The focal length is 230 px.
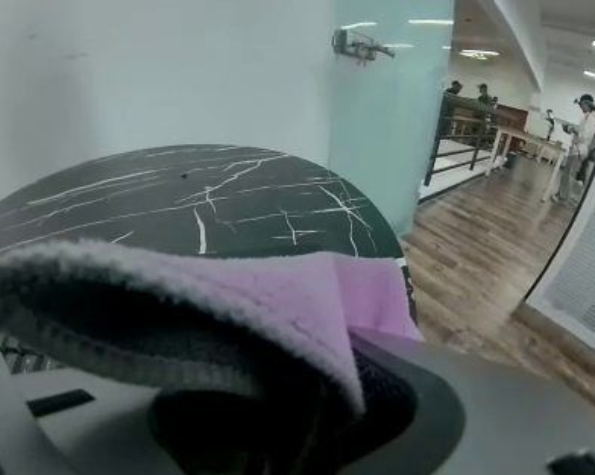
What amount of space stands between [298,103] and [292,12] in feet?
1.022

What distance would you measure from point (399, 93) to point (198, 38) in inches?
30.51

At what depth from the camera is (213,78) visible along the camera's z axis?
1.801 ft

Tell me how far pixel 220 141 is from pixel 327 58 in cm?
49.4

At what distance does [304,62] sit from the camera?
65.4 centimetres

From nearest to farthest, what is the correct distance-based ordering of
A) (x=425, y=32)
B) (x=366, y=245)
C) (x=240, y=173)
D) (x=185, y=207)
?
(x=366, y=245) < (x=185, y=207) < (x=240, y=173) < (x=425, y=32)

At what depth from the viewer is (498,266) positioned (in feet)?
4.226

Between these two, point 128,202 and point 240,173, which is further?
point 240,173

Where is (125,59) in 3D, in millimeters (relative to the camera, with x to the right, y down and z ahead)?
(-451, -441, 409)

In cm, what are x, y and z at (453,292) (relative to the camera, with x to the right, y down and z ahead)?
(87.4, 32.6, 113.6)

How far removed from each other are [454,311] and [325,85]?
4.034 feet

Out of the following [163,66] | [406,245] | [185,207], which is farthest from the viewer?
[406,245]

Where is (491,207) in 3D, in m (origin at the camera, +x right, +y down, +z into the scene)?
(2.093, -0.289, 2.004)

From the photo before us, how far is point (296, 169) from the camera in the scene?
1.363ft

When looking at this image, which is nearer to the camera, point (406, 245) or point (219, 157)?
point (219, 157)

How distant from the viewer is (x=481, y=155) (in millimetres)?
2919

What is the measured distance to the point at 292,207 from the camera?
0.291 m

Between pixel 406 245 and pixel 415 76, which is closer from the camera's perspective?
pixel 415 76

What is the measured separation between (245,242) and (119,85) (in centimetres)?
60.1

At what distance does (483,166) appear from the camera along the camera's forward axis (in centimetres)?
284.1

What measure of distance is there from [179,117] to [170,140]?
2.76 inches

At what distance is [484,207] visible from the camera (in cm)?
198.2

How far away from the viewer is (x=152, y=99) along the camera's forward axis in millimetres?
498
